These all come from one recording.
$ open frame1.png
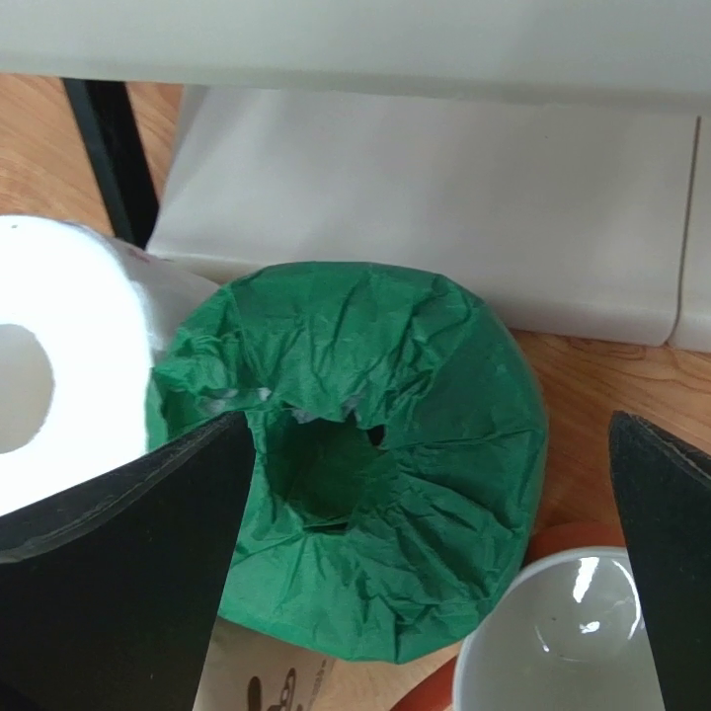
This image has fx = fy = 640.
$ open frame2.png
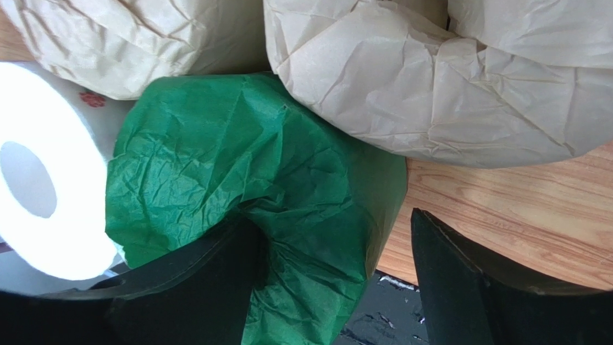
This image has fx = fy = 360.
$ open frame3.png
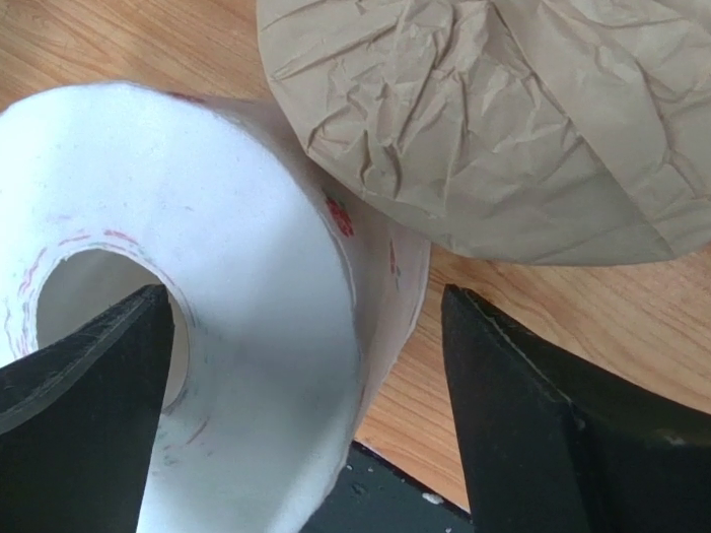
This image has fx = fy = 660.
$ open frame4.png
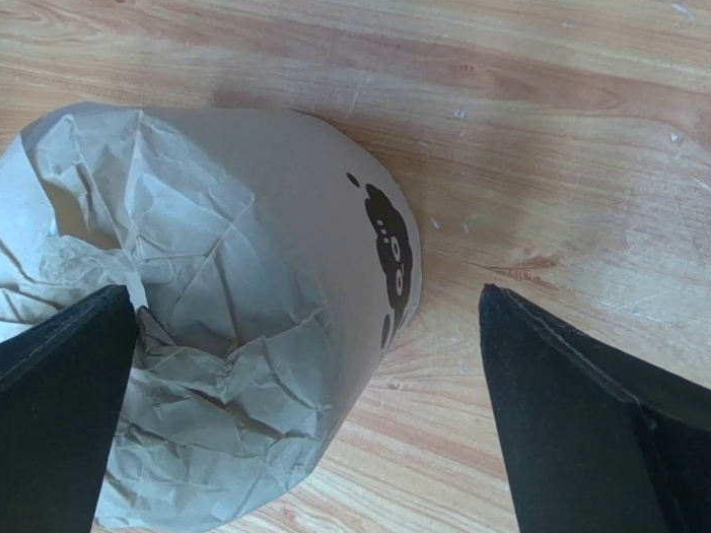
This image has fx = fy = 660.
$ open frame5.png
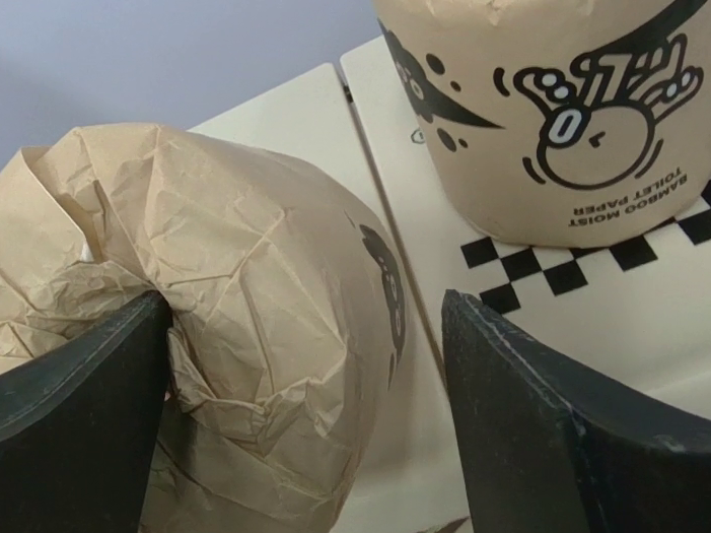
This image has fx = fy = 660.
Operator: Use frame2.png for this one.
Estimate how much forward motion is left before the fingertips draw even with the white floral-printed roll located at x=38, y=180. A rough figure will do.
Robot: 2 centimeters.
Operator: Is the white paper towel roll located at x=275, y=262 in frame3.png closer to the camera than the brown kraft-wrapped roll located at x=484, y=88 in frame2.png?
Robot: Nope.
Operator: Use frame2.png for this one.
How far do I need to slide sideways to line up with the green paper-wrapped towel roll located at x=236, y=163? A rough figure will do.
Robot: Left by 3 centimeters.
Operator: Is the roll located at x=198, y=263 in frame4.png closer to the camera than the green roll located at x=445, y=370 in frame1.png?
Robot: Yep.
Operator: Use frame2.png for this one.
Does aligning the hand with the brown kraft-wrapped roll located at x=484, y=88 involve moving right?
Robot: Yep.
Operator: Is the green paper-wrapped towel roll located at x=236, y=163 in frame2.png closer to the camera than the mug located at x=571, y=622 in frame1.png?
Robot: Yep.
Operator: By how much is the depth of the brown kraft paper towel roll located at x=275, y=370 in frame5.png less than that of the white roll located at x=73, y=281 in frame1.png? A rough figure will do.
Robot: 6 centimeters.
